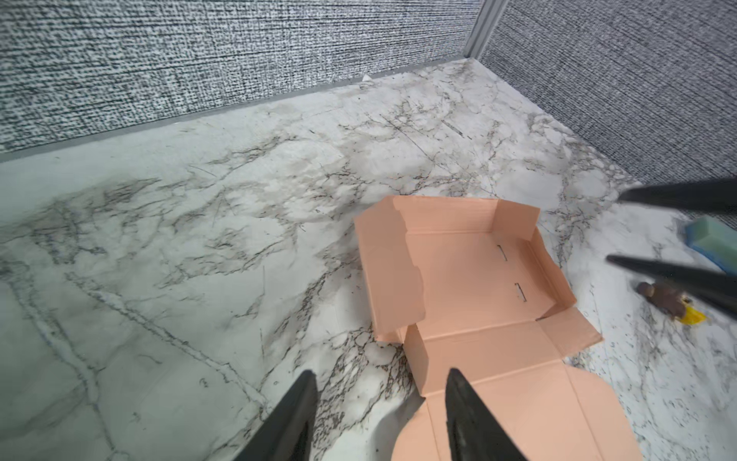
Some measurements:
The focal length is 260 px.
Relative to the camera, the spot at (594, 421) sits at a depth of 204 millimetres.
Relative to the camera, the spot at (571, 426) sits at a depth of 198 millimetres.
Relative to the camera, the spot at (399, 156) sits at a depth of 338 millimetres.
Relative to the camera, the spot at (352, 320) sits at a depth of 211 millimetres.
